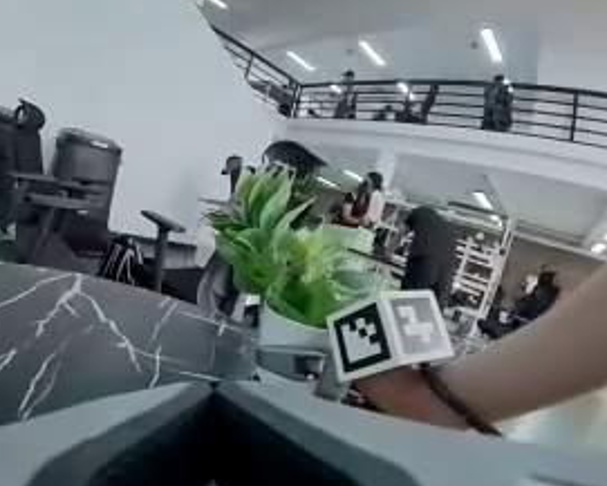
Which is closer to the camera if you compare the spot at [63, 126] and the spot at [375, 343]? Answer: spot at [375, 343]
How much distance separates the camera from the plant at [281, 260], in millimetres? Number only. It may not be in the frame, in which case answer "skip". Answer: 403
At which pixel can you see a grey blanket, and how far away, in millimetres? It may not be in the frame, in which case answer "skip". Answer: skip
